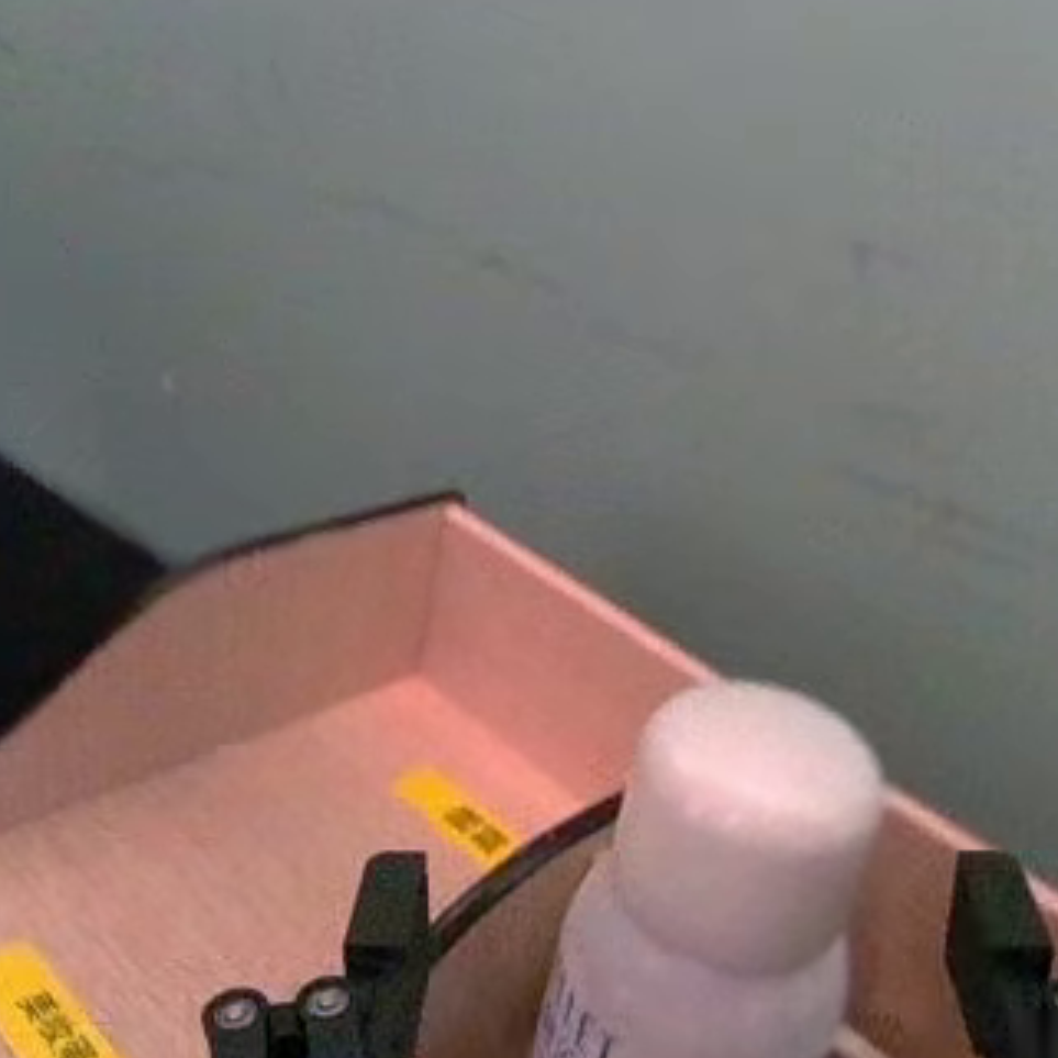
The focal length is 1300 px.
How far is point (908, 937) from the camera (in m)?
0.271
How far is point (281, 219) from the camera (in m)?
0.462
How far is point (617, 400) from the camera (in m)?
0.397
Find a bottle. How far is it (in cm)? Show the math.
Position in the image: (693, 1000)
Edges: (568, 914), (844, 980)
Size in the image = √((844 - 568)² + (980 - 914)²) = 284 px
Physical size ≈ 4.1 cm
Distance = focal length × physical size / size in the image = 1300 × 4.1 / 284 = 18.8 cm
